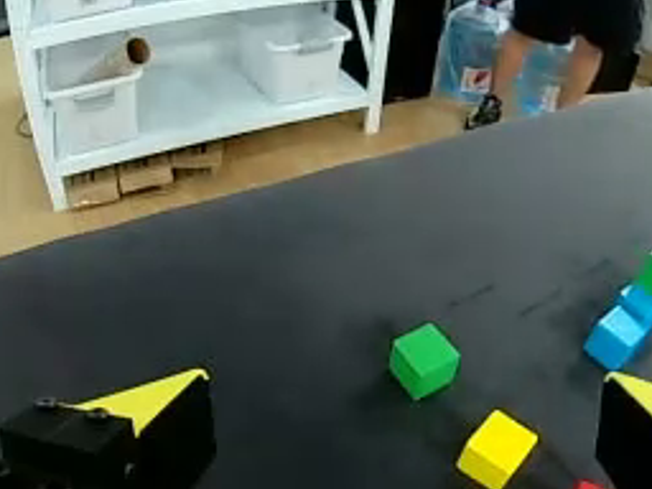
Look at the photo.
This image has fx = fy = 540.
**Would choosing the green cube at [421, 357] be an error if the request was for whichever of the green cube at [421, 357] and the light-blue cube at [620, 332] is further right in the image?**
Yes.

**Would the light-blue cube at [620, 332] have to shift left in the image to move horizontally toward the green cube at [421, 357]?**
Yes.

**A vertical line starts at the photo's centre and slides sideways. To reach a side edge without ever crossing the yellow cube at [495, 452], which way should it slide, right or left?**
Left.

